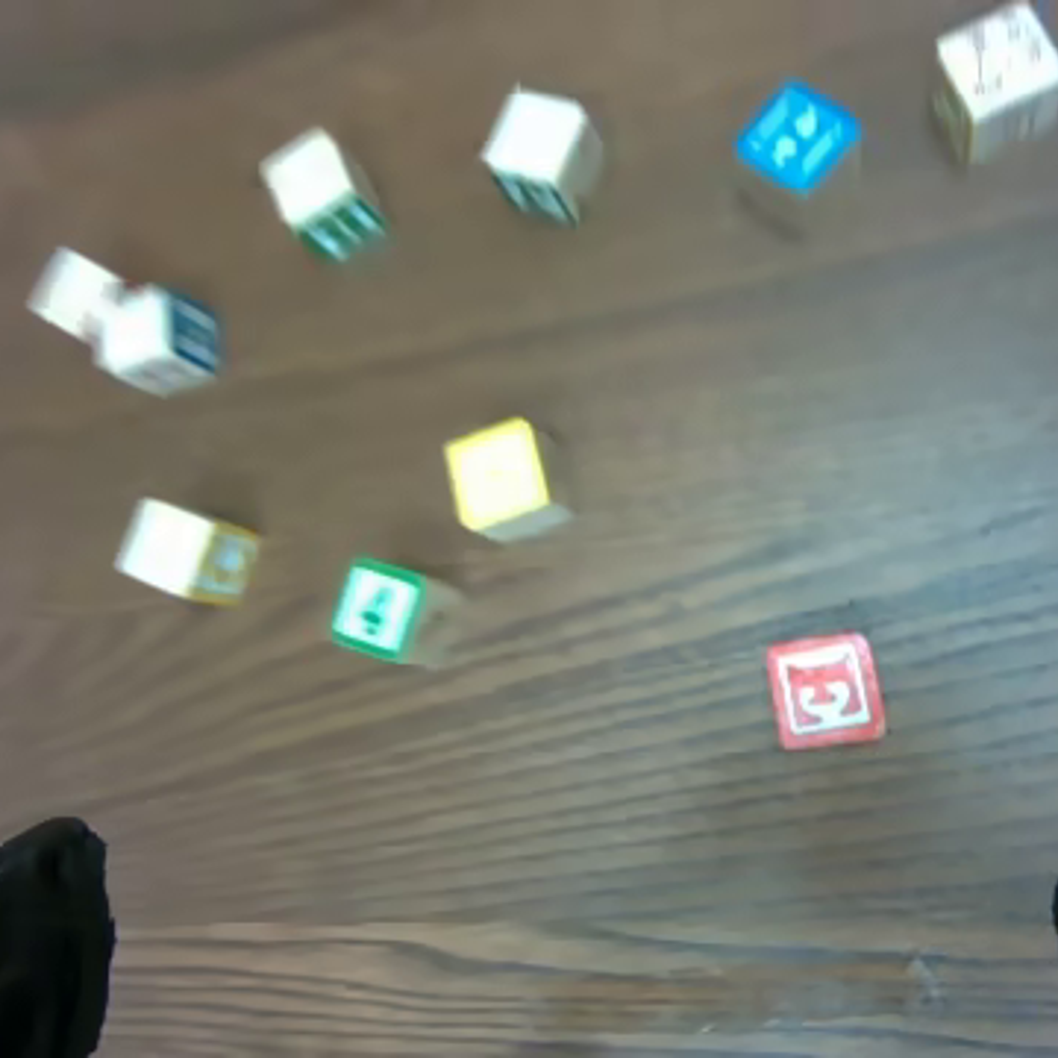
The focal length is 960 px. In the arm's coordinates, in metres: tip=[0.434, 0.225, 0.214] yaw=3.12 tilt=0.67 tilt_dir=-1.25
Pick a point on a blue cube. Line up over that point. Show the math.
Blue cube: pixel (794, 133)
Spot straight below the gripper: (787, 766)
Error right in the picture: about 0.012 m
Error up in the picture: about 0.202 m
Picture right, in the arm's axes = (cos(yaw), sin(yaw)) = (cos(3.12), sin(3.12)) = (-1.000, 0.022)
Picture up, in the arm's axes = (-sin(yaw), cos(yaw)) = (-0.022, -1.000)
Move = error right * picture right + error up * picture up = 0.012 * (-1.000, 0.022) + 0.202 * (-0.022, -1.000) = (-0.016, -0.202) m
Goal = tip + move = (0.434, 0.225) + (-0.016, -0.202) = (0.418, 0.023) m
Distance to move = sqrt((-0.016)^2 + (-0.202)^2) = 0.203 m
Lined up to begin with (within 0.02 m)? 0.203 >= 0.02, so no
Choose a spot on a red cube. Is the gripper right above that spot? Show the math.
Red cube: pixel (827, 692)
Spot straight below the gripper: (787, 766)
Error right in the picture: about 0.014 m
Error up in the picture: about 0.022 m
Picture right, in the arm's axes = (cos(yaw), sin(yaw)) = (cos(3.12), sin(3.12)) = (-1.000, 0.022)
Picture up, in the arm's axes = (-sin(yaw), cos(yaw)) = (-0.022, -1.000)
Move = error right * picture right + error up * picture up = 0.014 * (-1.000, 0.022) + 0.022 * (-0.022, -1.000) = (-0.014, -0.022) m
Goal = tip + move = (0.434, 0.225) + (-0.014, -0.022) = (0.420, 0.203) m
Distance to move = sqrt((-0.014)^2 + (-0.022)^2) = 0.026 m
Lined up (within 0.02 m)? 0.026 >= 0.02, so no
